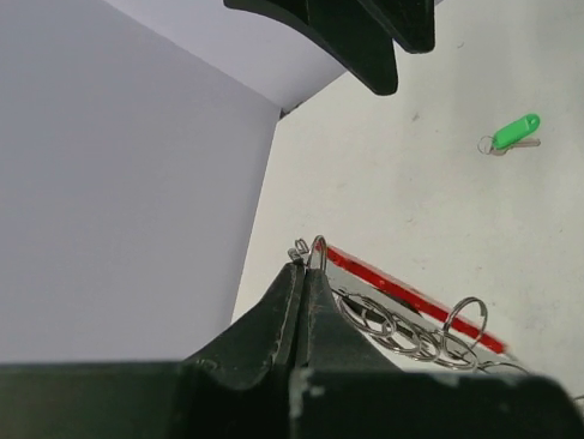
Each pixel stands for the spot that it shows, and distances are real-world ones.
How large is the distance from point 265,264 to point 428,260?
0.342 m

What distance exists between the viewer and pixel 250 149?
3.029 feet

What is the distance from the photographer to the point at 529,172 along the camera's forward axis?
0.414 m

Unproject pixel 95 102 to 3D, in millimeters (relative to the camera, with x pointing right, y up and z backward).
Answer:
(-312, 186, -768)

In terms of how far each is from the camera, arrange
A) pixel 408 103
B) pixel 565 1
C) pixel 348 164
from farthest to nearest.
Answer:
pixel 348 164 → pixel 408 103 → pixel 565 1

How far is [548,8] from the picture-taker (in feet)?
1.533

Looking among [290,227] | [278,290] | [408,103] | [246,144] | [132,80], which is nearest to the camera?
[278,290]

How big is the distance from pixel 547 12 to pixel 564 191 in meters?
0.213

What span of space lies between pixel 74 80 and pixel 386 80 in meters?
0.637

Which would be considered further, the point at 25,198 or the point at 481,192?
the point at 25,198

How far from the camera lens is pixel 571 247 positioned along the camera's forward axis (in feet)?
1.163

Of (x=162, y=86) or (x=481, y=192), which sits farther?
(x=162, y=86)

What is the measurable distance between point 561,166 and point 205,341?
1.933 feet

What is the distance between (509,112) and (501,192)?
90mm

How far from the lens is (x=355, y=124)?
0.702 meters

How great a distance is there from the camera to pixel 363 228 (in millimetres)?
587

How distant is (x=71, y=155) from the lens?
2.386 ft

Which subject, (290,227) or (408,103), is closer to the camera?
(408,103)

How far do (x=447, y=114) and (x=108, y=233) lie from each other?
0.517 m

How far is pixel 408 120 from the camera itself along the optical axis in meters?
0.596

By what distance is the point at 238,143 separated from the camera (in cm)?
91.1

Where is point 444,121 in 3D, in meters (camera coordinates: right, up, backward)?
(0.177, 0.113, -0.536)

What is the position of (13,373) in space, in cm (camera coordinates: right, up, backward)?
(-2.0, -1.1, -3.6)
